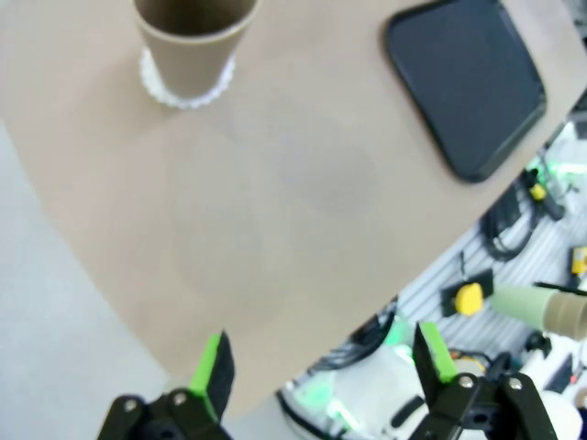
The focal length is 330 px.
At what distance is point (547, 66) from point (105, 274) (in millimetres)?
833

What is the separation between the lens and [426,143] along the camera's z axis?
1.323 ft

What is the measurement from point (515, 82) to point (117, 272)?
65.1 cm

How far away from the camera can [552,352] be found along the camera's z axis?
2.245 feet

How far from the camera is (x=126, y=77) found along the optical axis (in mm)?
296

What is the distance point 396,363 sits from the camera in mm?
496

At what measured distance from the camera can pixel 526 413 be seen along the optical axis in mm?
66

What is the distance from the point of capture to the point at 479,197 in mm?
437

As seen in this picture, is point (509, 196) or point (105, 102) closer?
point (105, 102)

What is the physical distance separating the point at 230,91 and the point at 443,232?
0.321m

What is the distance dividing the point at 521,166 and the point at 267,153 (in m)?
0.427

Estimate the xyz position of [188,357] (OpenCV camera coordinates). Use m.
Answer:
(-0.116, 0.147, 0.339)

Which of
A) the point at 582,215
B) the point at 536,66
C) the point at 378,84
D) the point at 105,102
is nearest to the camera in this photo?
the point at 105,102

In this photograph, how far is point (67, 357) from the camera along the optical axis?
33.95 inches

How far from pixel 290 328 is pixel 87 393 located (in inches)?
38.54

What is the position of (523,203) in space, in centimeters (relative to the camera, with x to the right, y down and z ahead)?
(55.5, -5.0, 67.4)

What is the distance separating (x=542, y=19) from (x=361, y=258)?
0.704 m

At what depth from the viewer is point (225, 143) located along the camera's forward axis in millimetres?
333

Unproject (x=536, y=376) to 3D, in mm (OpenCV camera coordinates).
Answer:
(663, 413, 671)

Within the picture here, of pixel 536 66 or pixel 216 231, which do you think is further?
pixel 536 66

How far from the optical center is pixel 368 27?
36.9 cm

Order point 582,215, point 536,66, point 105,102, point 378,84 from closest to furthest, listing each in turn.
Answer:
point 105,102 → point 378,84 → point 536,66 → point 582,215

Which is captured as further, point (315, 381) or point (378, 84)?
point (315, 381)
